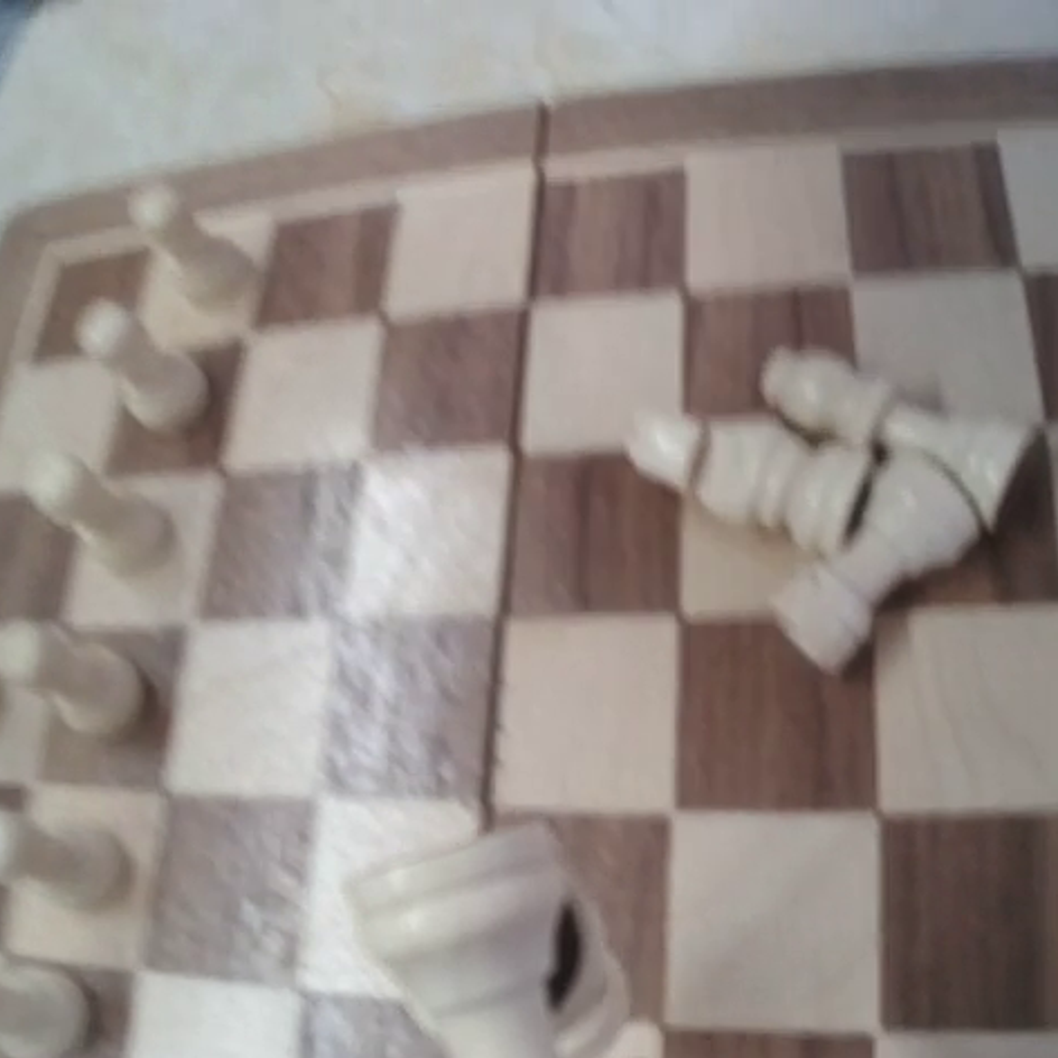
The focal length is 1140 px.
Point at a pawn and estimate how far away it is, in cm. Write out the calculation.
Pixel: (124, 527)
Edge pixels: (82, 542), (113, 487)
Span in the image = sqrt((113 - 82)^2 + (542 - 487)^2) = 63 px
True span: about 1.2 cm
Depth = focal length * true span / span in the image = 1140 * 1.2 / 63 = 21.7 cm
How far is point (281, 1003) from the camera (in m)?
0.170
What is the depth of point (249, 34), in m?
0.311
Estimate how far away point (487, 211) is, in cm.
22.3
